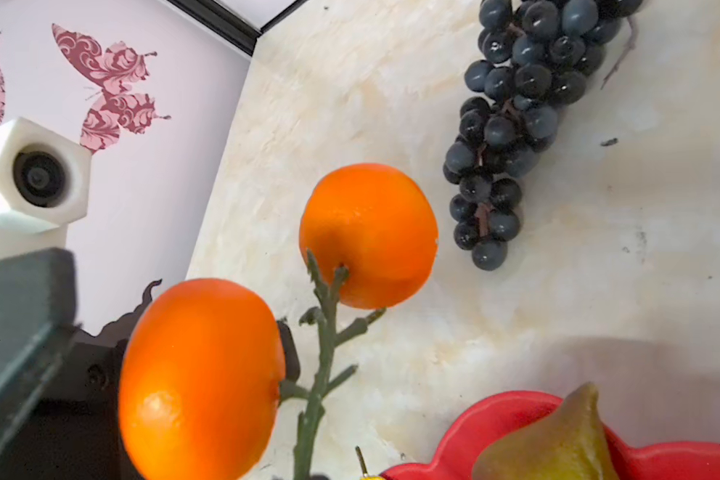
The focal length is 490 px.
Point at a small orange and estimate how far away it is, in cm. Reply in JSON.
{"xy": [368, 227], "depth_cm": 14.2}
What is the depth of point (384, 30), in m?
0.483
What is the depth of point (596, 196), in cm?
26.0
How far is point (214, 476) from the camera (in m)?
0.114
